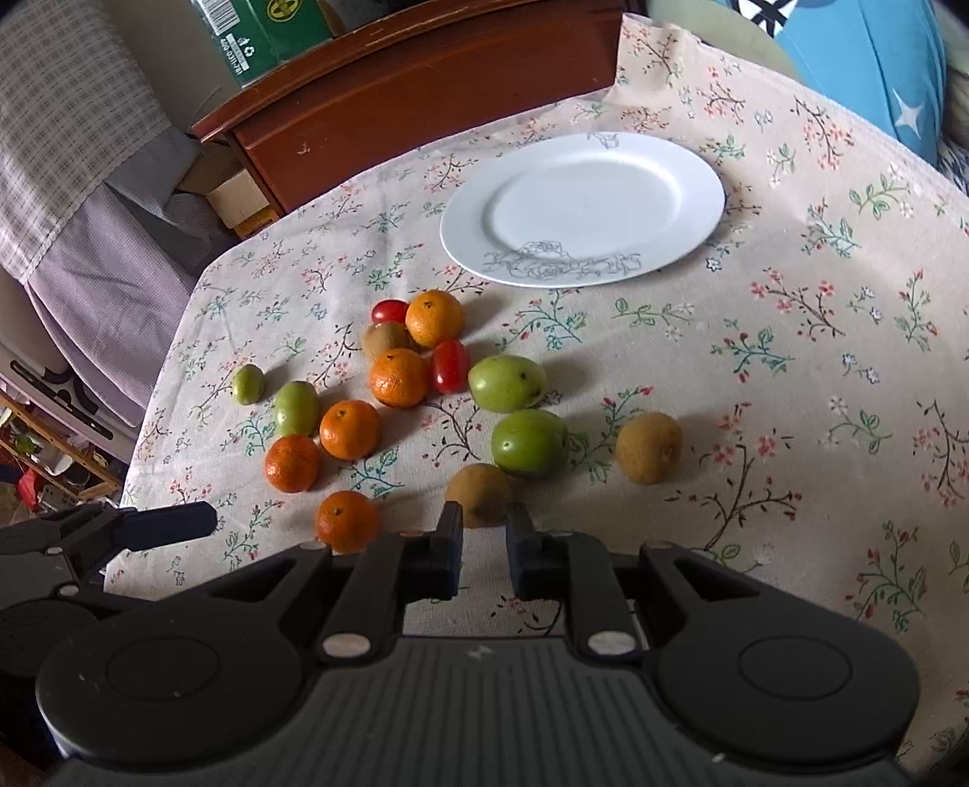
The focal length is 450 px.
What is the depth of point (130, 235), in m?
0.46
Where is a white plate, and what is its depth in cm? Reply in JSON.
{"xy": [607, 206], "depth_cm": 28.5}
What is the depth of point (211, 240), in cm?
56.9
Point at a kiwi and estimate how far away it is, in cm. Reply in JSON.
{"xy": [651, 441], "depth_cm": 16.2}
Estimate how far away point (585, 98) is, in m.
0.38
